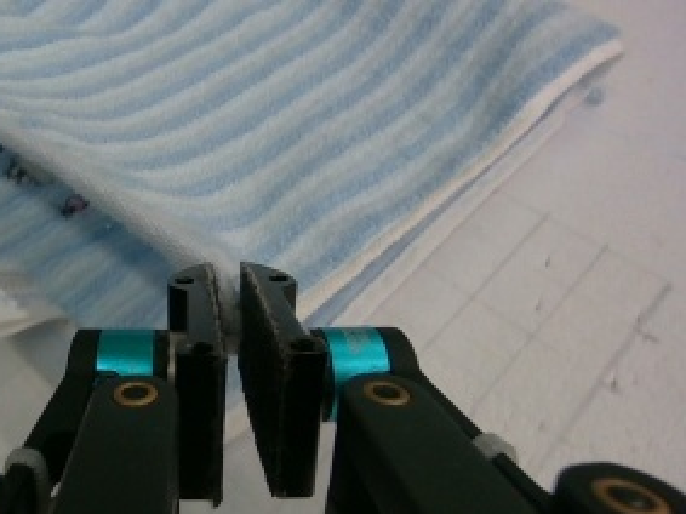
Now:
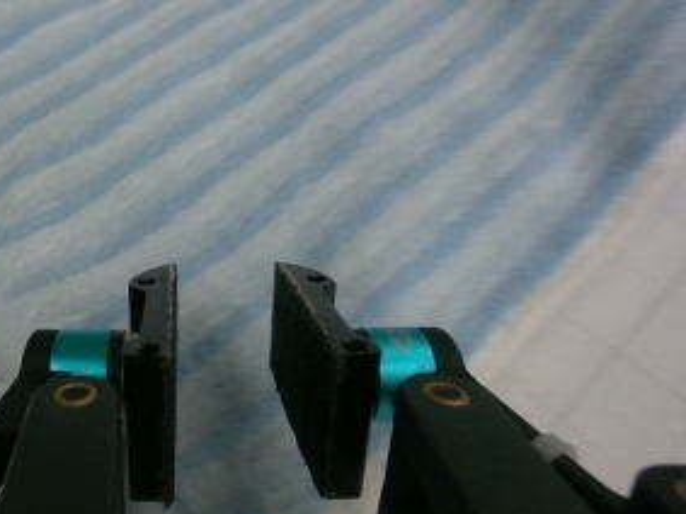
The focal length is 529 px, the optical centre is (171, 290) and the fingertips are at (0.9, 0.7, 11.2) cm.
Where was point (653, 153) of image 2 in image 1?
[517, 111]
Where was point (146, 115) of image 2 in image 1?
[144, 112]
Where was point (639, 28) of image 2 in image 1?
[511, 37]
